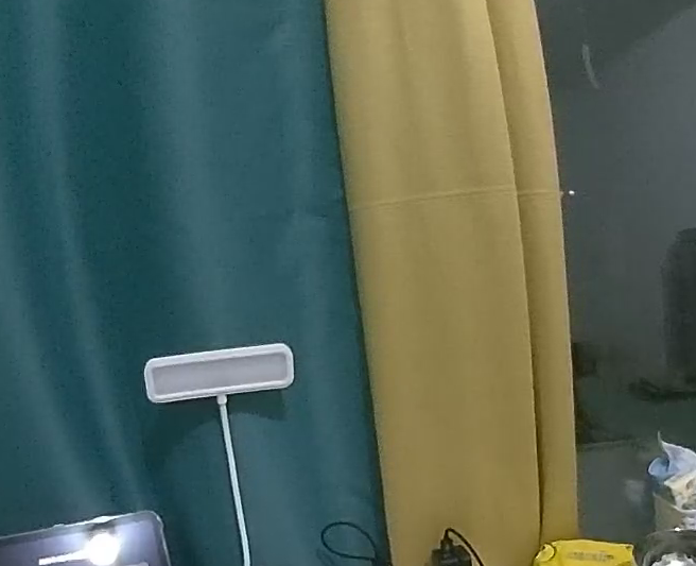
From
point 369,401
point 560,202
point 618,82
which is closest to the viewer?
point 560,202

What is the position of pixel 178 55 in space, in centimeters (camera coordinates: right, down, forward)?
(-19.3, -26.8, 70.6)

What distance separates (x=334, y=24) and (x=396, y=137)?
16.2cm

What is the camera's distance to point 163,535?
0.744 meters

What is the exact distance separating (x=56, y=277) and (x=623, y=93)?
96.9cm

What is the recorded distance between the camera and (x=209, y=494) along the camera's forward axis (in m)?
0.712

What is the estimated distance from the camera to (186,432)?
715 mm

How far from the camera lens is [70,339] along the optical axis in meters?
0.728

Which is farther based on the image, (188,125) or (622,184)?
(622,184)

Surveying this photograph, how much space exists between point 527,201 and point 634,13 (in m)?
0.699

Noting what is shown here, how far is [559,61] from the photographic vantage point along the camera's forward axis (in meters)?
1.072

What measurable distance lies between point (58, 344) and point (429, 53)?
527 mm

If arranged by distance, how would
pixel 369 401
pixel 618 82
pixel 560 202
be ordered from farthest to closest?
pixel 618 82 > pixel 369 401 > pixel 560 202

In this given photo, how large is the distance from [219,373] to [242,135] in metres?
0.271

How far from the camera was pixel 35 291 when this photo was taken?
0.710 meters

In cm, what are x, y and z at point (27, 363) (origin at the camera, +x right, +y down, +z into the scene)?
(-37.5, 7.5, 69.6)

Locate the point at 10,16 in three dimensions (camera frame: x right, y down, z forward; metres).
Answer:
(-0.420, -0.359, 0.700)

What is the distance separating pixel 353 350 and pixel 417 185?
0.205 meters

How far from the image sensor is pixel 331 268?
0.751 meters

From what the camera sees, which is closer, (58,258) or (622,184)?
(58,258)

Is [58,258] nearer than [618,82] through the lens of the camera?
Yes

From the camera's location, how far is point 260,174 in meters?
0.738

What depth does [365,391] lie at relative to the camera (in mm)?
760
